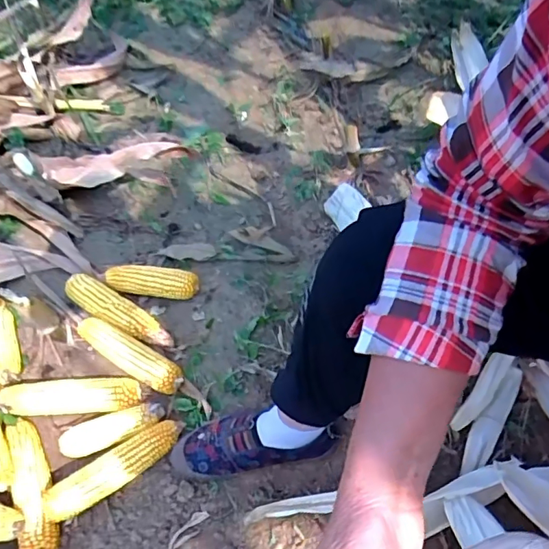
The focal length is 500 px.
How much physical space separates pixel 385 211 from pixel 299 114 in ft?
2.747

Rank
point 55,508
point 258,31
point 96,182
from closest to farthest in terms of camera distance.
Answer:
point 55,508 → point 96,182 → point 258,31

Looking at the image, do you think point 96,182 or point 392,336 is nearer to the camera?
point 392,336

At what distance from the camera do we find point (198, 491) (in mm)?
745

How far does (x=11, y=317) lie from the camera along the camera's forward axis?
94.3 centimetres

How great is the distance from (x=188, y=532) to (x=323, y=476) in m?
0.208

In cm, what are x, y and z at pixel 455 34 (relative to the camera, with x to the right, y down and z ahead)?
(37.3, -48.9, 103.6)

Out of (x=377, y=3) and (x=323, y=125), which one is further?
(x=377, y=3)

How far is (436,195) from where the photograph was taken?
1.094 feet

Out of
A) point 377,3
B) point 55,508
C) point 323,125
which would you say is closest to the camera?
point 55,508

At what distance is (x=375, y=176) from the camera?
1.058m

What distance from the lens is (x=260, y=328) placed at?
2.908ft

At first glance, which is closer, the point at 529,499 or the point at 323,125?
the point at 529,499

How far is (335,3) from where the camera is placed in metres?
1.473

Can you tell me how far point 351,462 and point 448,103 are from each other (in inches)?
31.83

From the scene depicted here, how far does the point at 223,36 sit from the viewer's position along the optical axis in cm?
157.6

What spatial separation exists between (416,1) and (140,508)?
1.321m

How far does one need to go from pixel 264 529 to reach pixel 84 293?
515 millimetres

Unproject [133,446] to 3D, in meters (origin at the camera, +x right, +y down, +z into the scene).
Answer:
(-0.208, 0.258, 0.765)

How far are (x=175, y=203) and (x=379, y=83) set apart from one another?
1.769 feet

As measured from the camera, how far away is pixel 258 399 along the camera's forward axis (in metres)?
0.831

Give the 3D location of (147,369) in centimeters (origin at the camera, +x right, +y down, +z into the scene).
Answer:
(-20.3, 15.6, 84.4)

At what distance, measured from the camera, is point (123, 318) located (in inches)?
35.57
